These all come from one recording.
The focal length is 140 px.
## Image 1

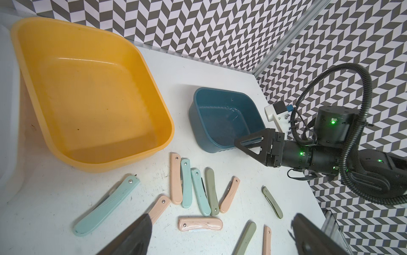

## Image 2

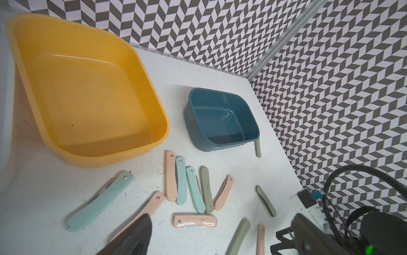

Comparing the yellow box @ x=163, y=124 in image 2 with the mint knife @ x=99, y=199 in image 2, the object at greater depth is the yellow box.
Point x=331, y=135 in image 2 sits 60 centimetres from the camera.
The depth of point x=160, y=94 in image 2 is 39 centimetres.
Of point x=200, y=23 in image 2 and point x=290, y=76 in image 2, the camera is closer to point x=200, y=23 in image 2.
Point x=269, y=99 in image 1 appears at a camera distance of 77 centimetres.
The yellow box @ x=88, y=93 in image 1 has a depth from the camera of 27 centimetres.
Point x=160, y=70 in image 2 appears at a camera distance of 42 centimetres.
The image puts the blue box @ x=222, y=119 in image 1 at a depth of 46 centimetres.
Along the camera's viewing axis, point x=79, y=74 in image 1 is 28 centimetres out.
